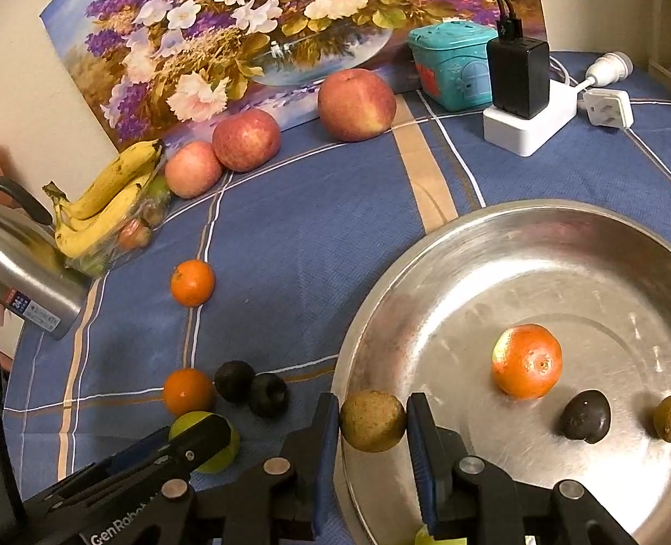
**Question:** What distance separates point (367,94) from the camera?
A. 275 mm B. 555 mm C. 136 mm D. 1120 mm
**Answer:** A

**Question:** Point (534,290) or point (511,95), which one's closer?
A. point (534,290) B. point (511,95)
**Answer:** A

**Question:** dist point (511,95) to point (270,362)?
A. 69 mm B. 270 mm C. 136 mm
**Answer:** B

